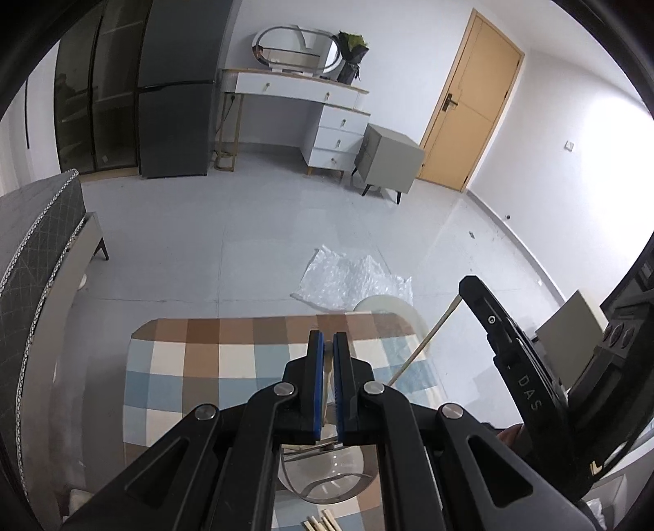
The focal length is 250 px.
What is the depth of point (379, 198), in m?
1.799
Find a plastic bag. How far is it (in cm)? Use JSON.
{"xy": [334, 282], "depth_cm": 106.3}
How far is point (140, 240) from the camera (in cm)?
93.9
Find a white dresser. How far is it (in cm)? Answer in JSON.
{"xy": [337, 122], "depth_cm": 144.8}
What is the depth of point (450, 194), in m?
2.494
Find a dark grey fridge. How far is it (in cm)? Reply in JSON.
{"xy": [178, 89], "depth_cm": 92.6}
